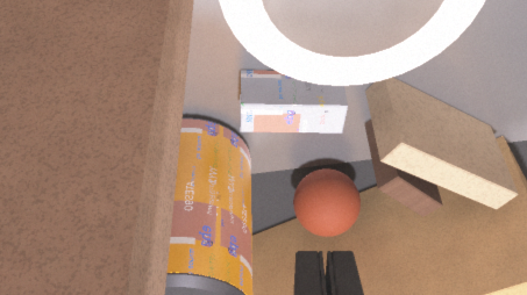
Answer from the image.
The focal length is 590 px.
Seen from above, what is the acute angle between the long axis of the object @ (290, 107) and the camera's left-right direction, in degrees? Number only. 3
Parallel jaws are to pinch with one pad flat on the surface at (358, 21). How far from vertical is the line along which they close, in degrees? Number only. 90
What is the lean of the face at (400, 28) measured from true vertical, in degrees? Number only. 0
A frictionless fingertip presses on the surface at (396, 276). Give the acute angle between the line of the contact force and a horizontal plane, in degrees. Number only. 0
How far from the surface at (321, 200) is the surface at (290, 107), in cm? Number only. 7.7
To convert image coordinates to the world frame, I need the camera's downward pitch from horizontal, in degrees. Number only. 42
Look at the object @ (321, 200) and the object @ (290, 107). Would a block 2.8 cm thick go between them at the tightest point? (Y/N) Y
